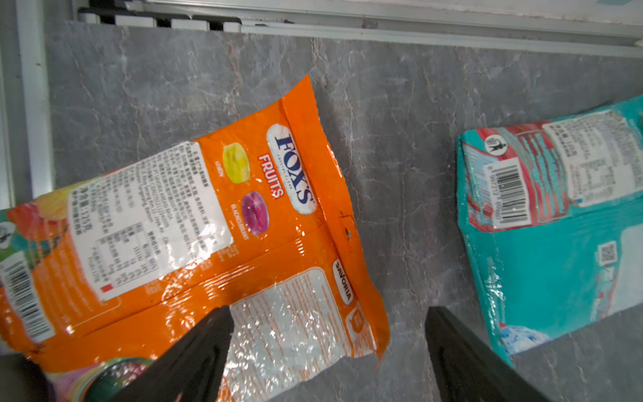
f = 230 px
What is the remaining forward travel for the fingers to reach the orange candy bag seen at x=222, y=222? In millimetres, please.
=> 21
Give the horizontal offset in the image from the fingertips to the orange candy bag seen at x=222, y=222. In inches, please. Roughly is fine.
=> left 2
